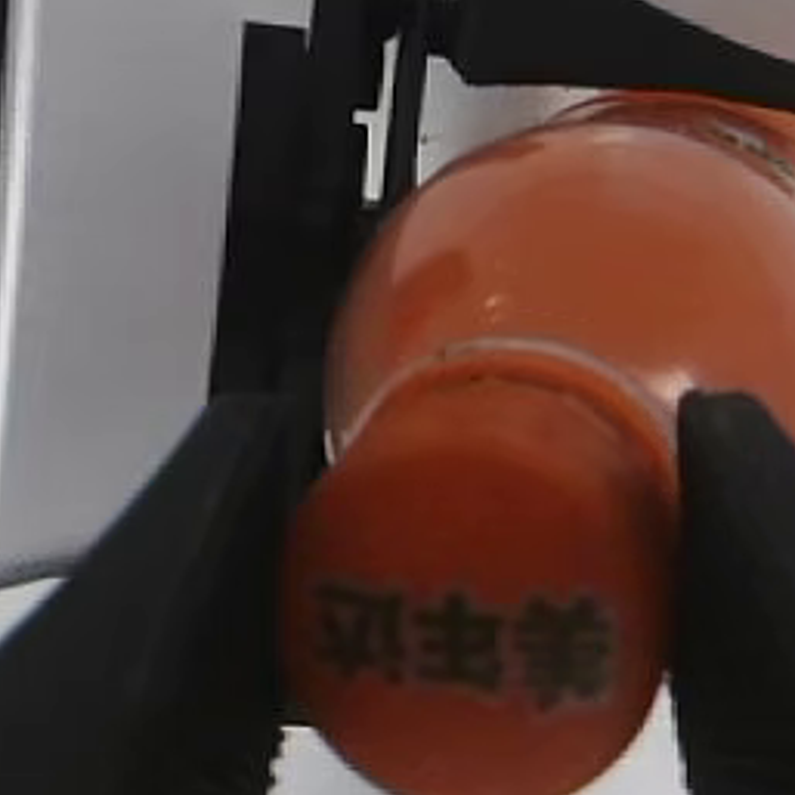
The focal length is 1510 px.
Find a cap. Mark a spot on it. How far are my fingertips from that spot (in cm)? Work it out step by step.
Where the fingertips would meet: at (487, 518), depth ≈ 12.1 cm
Cap: at (477, 610), depth ≈ 10.3 cm
Ahead = object depth - fingertip depth = 10.3 - 12.1 = -1.8 cm
Right of the fingertips ≈ 0.0 cm
Down from the fingertips ≈ 0.2 cm
Total distance = √(ahead² + right² + down²) = √((-1.8)² + 0.0² + 0.2²) = 1.8 cm
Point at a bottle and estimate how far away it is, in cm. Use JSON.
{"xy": [651, 249], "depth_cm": 15.1}
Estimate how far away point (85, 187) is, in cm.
14.5
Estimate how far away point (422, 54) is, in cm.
22.4
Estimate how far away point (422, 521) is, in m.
0.104
